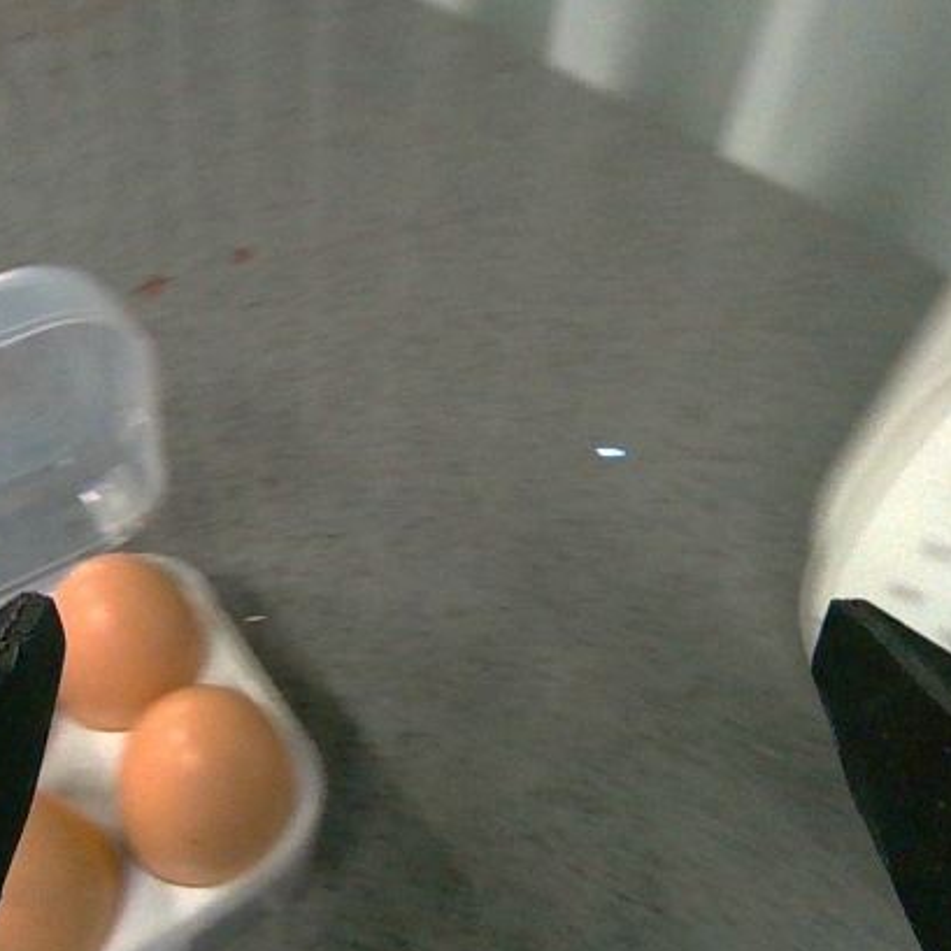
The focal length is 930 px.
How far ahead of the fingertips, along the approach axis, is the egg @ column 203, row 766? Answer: 5.8 centimetres
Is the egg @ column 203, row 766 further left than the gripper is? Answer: Yes
